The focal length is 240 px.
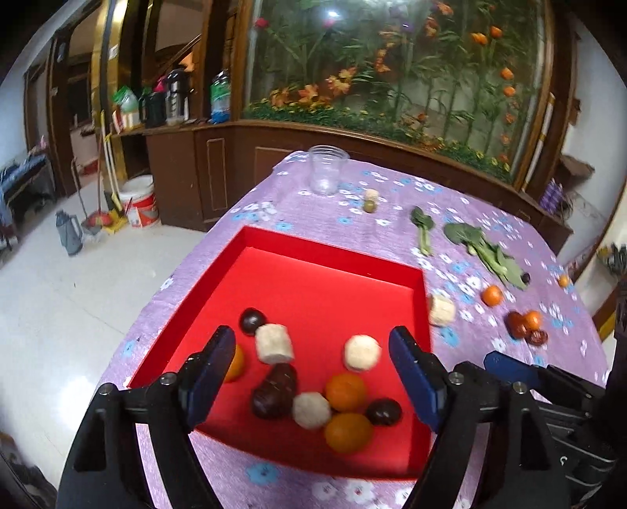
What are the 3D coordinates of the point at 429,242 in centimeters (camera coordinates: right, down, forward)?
(20.3, -3.8, 38.4)

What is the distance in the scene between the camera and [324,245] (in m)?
0.286

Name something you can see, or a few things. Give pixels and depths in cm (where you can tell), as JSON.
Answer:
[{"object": "pale chunk", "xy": [442, 309], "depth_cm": 23.7}, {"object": "dark pear-shaped fruit", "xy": [274, 390], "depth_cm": 15.6}, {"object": "clear plastic cup", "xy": [327, 169]}, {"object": "red tray", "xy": [325, 251], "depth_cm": 29.0}]

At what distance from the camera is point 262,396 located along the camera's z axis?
151 millimetres

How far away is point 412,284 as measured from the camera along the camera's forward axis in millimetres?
287

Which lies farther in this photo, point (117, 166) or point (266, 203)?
point (117, 166)

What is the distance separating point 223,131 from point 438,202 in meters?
1.210

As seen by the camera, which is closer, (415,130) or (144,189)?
(415,130)

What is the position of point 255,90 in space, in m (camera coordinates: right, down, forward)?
(-0.335, -1.008, 1.108)

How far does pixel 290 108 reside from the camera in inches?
44.42

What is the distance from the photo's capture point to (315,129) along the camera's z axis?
3.709ft

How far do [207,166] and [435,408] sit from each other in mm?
1517

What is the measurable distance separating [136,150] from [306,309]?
205.7 centimetres

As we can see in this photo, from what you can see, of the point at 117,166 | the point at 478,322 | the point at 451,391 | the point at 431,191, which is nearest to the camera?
the point at 451,391

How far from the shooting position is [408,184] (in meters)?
0.589

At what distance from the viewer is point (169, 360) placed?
0.587 ft

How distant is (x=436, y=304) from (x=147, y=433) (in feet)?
1.018

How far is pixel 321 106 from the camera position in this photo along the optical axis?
110.8 centimetres
